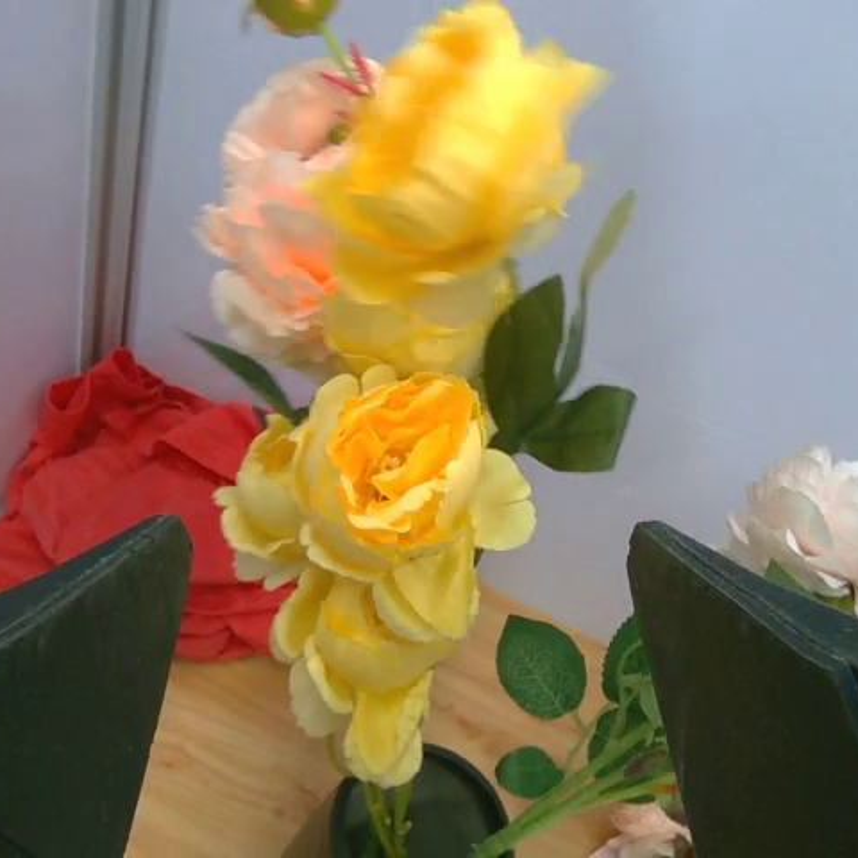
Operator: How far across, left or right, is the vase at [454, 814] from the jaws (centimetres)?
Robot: Maybe 1.9 centimetres right.
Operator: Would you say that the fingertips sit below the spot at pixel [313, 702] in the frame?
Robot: No.
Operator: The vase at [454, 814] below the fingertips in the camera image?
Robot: Yes.
